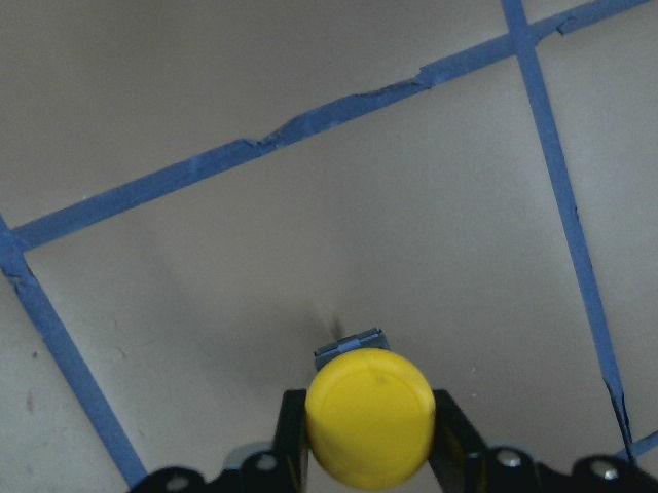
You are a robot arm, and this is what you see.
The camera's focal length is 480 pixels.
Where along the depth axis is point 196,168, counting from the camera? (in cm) roughly 19.9 cm
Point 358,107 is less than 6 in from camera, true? no
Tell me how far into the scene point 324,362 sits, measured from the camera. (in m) roughly 0.200 m
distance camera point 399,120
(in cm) roughly 21.4 cm
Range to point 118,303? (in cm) roughly 20.3 cm
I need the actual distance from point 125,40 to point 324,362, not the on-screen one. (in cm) roughly 15.2 cm
